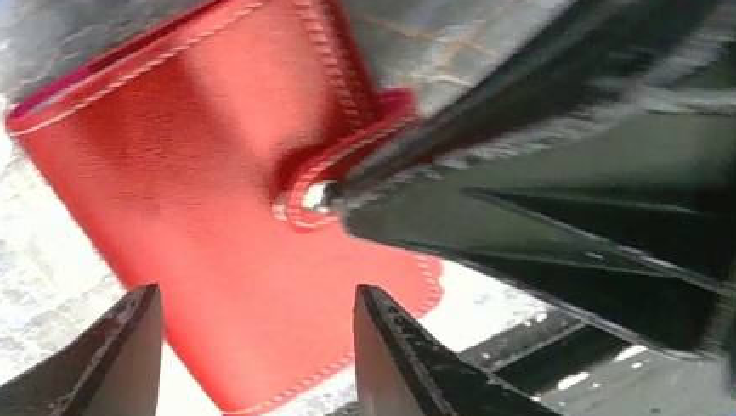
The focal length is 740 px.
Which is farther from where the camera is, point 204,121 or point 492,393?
point 204,121

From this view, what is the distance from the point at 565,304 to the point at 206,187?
8.2 cm

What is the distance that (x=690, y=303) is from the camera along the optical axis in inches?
5.78

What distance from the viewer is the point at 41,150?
15.7 cm

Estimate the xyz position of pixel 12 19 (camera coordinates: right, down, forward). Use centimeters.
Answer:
(-7.8, -4.1, 15.2)

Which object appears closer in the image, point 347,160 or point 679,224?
point 679,224

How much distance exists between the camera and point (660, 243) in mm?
138

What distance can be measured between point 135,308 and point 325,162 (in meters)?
0.06

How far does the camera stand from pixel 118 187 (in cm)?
16.4

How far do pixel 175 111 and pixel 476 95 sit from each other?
65 mm

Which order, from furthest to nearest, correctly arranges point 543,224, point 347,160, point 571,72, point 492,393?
point 347,160
point 543,224
point 571,72
point 492,393

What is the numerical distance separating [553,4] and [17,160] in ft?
0.46

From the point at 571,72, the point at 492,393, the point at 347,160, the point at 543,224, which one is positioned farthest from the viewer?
the point at 347,160

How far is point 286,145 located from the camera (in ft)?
0.56

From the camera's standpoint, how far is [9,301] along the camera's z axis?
181mm

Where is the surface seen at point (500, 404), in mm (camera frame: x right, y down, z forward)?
(15, 24, 91)

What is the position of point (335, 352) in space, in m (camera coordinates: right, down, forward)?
(-0.009, 0.039, 0.199)

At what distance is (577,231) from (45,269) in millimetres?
127

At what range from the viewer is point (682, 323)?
0.15 m

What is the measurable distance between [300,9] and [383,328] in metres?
0.08

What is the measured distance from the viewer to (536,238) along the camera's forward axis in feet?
0.51

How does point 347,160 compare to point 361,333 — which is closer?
point 361,333

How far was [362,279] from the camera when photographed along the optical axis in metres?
0.19
